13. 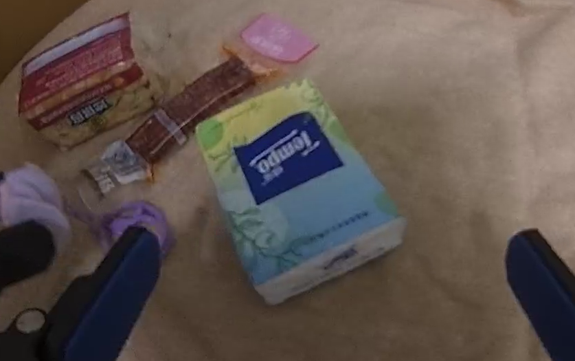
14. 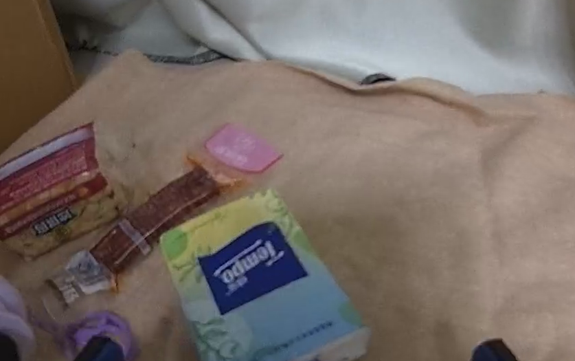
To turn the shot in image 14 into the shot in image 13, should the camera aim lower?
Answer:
yes
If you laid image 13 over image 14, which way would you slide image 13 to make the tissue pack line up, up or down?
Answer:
down
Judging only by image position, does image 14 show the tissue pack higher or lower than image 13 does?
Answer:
lower
